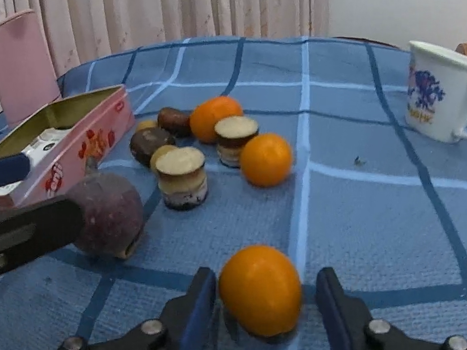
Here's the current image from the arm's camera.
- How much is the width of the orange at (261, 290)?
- approx. 1.5 inches
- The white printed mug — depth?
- approx. 8.2 inches
